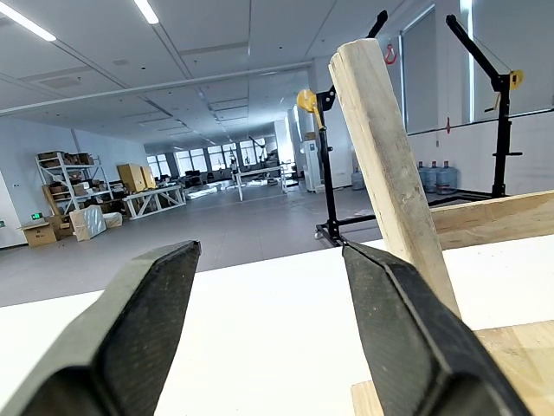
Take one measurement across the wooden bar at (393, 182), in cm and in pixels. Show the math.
Real span ~ 2.9 cm
Opposite edges: (368, 190), (418, 175)
Span in pixels = sqrt((418 - 368)**2 + (190 - 175)**2) = 52 px
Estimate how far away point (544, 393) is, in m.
0.152
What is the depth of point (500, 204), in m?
0.149
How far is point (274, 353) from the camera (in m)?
0.269
